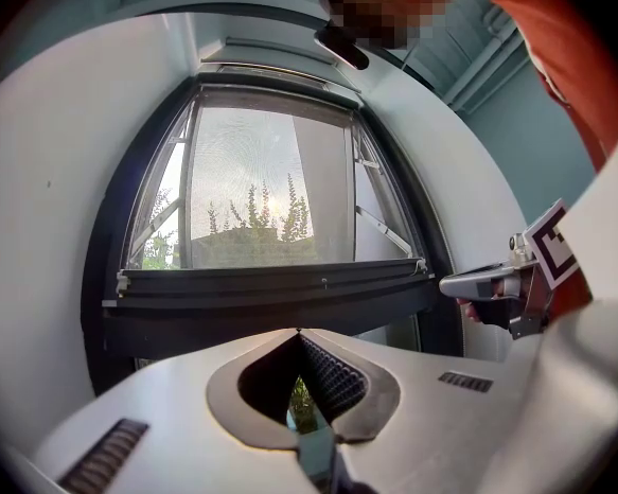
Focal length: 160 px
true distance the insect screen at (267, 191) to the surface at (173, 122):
377 millimeters
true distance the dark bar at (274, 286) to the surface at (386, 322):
243 millimeters
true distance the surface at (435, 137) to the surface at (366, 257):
507 millimeters
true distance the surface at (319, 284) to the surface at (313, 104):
712 millimeters
